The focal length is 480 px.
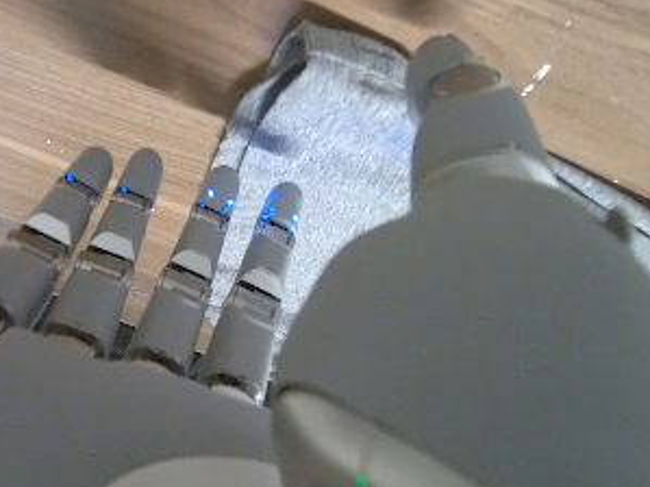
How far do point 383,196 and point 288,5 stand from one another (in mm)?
85

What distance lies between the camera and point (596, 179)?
0.647ft

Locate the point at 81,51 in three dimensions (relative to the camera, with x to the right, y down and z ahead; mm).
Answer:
(-101, -75, 182)

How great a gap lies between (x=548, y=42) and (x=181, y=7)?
4.25 inches

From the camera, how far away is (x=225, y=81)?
18.5cm

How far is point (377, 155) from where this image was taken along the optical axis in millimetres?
187

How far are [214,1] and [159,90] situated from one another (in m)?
0.057

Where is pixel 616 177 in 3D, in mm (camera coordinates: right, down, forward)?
(93, -21, 196)

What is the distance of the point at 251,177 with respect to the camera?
0.210 meters

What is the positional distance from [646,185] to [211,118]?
0.511 feet

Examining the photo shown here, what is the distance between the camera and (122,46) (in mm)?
176

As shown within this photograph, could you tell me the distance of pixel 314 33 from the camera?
5.95 inches

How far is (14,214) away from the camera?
15.56 inches

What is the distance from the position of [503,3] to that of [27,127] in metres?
0.239

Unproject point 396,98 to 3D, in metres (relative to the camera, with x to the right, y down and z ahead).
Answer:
(0.020, -0.042, 0.161)

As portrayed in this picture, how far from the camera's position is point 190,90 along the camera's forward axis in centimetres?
19.3

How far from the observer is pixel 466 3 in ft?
0.470
